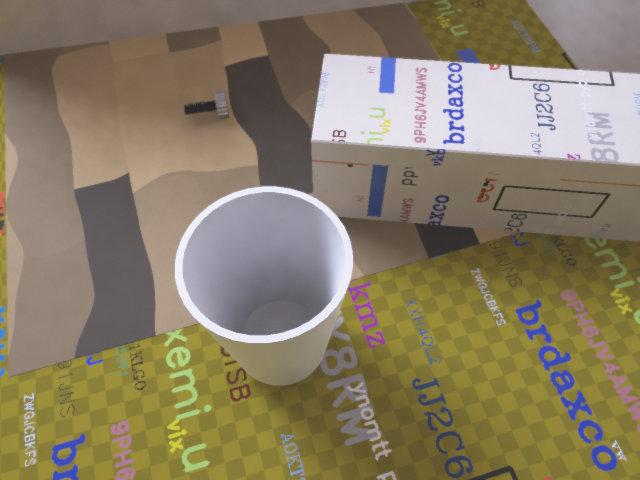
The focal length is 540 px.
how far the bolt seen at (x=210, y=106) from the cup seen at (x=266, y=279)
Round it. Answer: 15 centimetres.
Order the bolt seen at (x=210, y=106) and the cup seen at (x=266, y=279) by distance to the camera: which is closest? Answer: The cup.
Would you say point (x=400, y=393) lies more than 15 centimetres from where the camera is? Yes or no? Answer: Yes.
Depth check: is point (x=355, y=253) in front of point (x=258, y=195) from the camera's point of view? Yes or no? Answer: No.
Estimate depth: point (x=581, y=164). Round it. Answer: 28 centimetres.
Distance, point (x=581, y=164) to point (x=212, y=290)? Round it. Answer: 19 centimetres.
